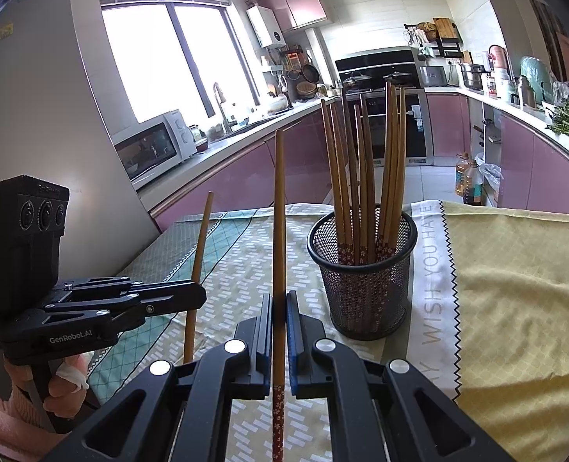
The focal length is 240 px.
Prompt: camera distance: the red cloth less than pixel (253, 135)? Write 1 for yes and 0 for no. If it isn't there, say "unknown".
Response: unknown

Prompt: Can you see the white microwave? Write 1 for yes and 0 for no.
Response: 1

